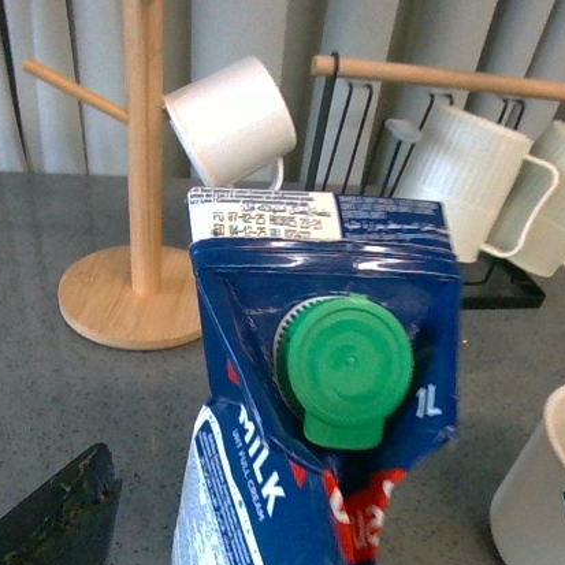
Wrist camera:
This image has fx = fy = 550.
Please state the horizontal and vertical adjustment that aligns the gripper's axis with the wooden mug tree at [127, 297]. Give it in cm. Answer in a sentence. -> In the gripper's frame, pointing the fingers straight at the wooden mug tree at [127, 297] calls for a shift of 12.5 centimeters to the left and 10.8 centimeters down.
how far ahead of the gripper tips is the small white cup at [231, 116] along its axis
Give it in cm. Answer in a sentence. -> Depth-wise, along the approach, the small white cup at [231, 116] lies in front of the fingers by 27.7 centimeters.
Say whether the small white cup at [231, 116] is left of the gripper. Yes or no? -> Yes
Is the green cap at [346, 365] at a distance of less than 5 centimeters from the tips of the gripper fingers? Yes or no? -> Yes
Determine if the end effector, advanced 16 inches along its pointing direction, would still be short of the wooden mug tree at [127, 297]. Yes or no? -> No
